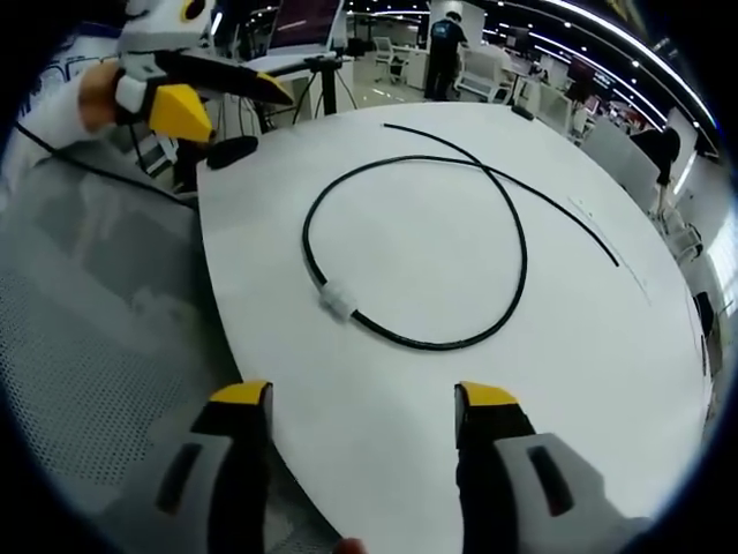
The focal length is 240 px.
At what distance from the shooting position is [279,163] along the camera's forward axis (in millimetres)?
333

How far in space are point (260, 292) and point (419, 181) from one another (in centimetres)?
24.6

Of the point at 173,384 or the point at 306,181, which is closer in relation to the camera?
the point at 173,384

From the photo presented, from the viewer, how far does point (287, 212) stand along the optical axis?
0.27 m

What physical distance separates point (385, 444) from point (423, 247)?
0.619 ft

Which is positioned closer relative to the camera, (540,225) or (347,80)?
(540,225)

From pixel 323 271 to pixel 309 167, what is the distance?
0.618 ft

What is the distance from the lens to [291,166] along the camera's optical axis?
1.070 ft

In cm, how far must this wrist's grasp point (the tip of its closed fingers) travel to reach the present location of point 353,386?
5.3

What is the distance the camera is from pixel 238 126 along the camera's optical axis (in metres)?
1.15

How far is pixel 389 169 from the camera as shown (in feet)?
1.07

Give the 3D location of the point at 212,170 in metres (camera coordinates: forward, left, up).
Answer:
(0.336, 0.277, 0.192)

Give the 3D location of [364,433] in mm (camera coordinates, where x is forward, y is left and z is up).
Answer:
(152, 3, -113)

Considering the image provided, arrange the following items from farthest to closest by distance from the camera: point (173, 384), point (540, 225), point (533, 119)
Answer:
1. point (533, 119)
2. point (540, 225)
3. point (173, 384)

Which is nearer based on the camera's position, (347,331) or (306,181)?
(347,331)

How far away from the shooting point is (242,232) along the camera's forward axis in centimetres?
25.4

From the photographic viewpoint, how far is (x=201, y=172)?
33.4 centimetres

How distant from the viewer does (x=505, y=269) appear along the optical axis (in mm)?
236

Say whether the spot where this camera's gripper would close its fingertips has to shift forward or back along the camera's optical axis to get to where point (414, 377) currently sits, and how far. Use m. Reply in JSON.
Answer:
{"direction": "forward", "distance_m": 0.051}

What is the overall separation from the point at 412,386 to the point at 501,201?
281 mm

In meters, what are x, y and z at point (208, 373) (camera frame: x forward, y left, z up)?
(0.168, 0.141, -0.084)

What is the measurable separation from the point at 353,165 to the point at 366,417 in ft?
1.03

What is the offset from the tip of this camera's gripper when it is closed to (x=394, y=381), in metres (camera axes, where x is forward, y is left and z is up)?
(0.049, -0.016, -0.018)

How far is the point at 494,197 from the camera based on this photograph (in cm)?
30.4

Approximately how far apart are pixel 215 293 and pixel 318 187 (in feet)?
0.60

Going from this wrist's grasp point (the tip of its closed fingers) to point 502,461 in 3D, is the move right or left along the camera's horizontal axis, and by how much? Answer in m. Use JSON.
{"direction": "right", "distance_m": 0.030}

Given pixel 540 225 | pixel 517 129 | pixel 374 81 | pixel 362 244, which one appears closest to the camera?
pixel 362 244
